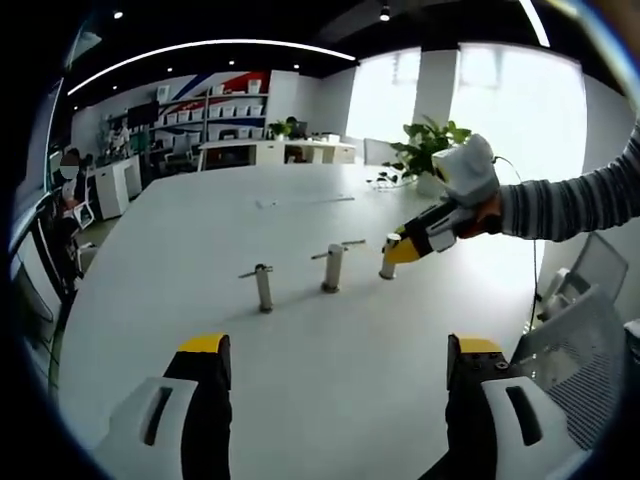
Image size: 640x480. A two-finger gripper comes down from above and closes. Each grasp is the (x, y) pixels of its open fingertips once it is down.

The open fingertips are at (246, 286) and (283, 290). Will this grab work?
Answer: Yes

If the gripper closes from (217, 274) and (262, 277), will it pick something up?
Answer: No

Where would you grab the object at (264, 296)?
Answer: [[249, 288], [279, 288]]

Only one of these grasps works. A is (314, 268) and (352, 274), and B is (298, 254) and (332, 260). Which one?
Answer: A

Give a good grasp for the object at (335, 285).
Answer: [[318, 268], [352, 268]]

